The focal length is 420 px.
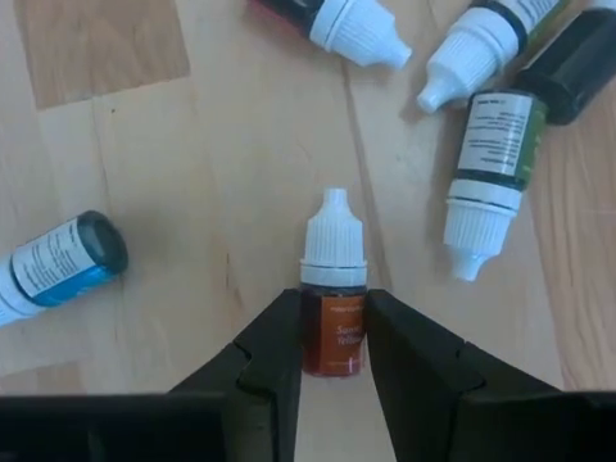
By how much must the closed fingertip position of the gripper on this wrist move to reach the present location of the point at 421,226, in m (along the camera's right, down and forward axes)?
(0.026, -0.020, 0.012)

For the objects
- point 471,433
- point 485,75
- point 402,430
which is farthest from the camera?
point 485,75

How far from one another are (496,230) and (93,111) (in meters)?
0.115

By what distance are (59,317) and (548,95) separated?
0.482 feet

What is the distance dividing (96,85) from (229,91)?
1.51 inches

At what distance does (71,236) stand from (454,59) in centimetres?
10.6

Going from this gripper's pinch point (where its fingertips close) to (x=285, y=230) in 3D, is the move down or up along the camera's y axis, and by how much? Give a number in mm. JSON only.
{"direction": "up", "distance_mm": 19}

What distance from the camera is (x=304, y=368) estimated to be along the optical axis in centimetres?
10.6

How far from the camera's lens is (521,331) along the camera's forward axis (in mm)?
123

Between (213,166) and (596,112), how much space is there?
0.362 feet

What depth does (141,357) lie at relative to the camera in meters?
0.121

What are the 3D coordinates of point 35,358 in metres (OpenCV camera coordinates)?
(-0.082, 0.038, 0.121)

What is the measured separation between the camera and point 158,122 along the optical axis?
0.389ft

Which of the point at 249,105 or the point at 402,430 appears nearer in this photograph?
the point at 402,430

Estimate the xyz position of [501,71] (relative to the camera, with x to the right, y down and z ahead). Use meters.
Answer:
(0.049, -0.041, 0.108)

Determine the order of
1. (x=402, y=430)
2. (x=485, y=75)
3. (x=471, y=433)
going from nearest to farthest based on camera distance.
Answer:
(x=471, y=433) < (x=402, y=430) < (x=485, y=75)

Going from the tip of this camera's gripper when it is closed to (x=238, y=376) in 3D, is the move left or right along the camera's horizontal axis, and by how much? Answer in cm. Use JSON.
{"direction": "left", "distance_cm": 1.7}

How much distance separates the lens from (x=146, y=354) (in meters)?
0.121

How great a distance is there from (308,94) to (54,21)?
0.076 meters

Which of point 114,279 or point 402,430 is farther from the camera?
point 114,279

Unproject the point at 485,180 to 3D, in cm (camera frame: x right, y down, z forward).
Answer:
(4.4, -1.2, 10.4)

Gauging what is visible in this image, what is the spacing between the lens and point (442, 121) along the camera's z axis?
120 mm

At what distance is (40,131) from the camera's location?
0.387ft

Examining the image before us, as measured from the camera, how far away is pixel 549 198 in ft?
0.400

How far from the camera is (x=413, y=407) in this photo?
74mm

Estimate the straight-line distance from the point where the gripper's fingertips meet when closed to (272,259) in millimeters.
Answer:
23
